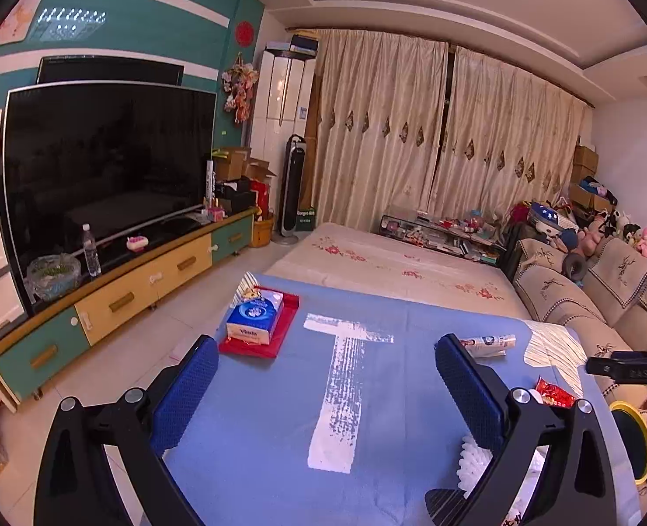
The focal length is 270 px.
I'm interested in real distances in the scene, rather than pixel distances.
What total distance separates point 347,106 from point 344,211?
112.6cm

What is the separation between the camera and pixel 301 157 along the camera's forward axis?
220.9 cm

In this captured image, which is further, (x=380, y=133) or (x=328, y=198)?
(x=328, y=198)

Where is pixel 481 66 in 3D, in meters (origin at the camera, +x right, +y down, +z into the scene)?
(1.600, -1.996, 1.816)

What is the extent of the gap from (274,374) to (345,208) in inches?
104.18

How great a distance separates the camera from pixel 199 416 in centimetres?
20.4

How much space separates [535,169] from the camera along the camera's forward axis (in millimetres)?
2023

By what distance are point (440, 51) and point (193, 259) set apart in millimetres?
2915

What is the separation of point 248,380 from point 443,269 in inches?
77.81

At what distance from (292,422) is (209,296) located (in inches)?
57.55

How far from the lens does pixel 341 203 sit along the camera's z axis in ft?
9.192

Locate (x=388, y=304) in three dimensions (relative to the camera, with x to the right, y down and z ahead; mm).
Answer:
(98, 63, 394)

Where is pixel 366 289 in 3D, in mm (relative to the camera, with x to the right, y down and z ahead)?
(249, 156, 1542)

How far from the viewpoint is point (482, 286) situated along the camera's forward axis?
1776 millimetres

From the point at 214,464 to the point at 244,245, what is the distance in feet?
6.524

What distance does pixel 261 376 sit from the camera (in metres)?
0.265

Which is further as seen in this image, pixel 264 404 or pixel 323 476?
pixel 264 404

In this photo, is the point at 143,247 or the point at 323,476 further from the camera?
the point at 143,247

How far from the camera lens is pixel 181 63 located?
131.9 centimetres

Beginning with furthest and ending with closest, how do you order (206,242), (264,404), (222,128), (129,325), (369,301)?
(222,128) > (206,242) > (129,325) > (369,301) > (264,404)

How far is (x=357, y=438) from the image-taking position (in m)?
0.212

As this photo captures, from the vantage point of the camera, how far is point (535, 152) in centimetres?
195.4

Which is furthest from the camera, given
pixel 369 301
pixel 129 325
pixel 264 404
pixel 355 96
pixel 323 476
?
pixel 355 96
